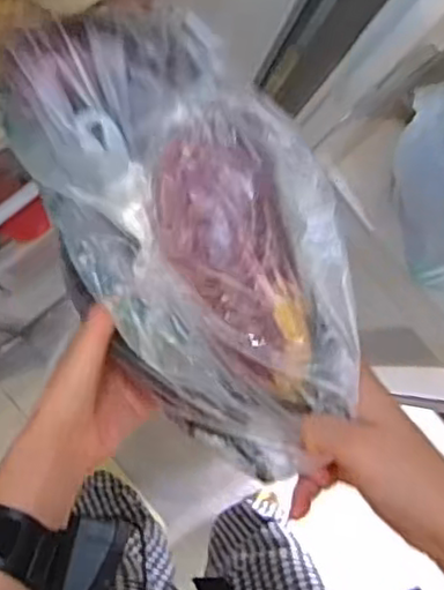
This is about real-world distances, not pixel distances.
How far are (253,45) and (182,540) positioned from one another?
0.985 meters

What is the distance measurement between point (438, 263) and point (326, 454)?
0.179 metres

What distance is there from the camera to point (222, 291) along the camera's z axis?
428 millimetres

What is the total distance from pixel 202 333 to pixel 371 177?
22.1 cm

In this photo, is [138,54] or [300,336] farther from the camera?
[138,54]

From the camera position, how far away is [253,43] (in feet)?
2.664

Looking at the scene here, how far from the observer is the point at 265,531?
1.211m

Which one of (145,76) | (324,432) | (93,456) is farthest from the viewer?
(145,76)

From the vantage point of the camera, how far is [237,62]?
843 millimetres

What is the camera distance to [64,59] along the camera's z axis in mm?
501

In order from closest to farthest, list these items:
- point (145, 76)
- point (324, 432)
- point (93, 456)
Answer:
point (324, 432) → point (93, 456) → point (145, 76)

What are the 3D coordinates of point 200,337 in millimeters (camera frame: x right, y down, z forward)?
(-13, 25, 441)

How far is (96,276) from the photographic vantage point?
44.0 centimetres

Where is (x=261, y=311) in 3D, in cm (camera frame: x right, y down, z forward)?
(2.1, 0.9, 42.8)

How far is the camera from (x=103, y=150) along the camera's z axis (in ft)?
1.543

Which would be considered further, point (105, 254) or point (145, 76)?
point (145, 76)

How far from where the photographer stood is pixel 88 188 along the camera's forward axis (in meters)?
0.445

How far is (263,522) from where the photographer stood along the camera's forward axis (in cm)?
125.3

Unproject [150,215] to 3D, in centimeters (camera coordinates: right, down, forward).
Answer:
(-4.1, -4.5, 44.0)

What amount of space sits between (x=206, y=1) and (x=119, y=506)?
2.613 ft

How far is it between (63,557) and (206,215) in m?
0.212

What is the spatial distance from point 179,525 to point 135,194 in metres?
1.141

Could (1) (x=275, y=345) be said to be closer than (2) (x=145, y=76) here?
Yes
